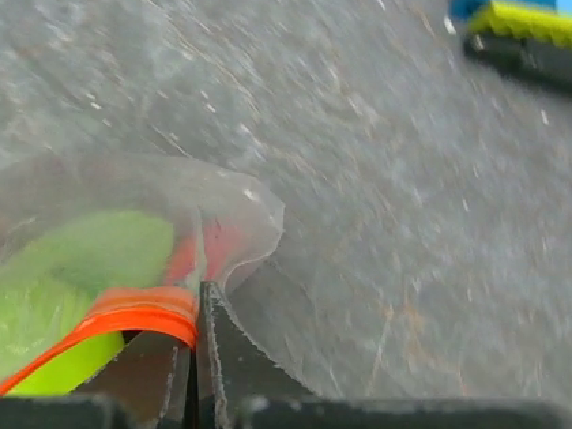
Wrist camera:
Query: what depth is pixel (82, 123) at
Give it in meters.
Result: 0.375
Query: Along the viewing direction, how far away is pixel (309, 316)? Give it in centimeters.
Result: 39.2
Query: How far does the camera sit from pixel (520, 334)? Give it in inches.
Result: 16.9
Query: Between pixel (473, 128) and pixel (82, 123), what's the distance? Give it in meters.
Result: 0.278
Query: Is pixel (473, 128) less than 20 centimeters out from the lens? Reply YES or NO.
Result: NO
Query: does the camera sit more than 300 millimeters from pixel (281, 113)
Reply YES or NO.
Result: YES
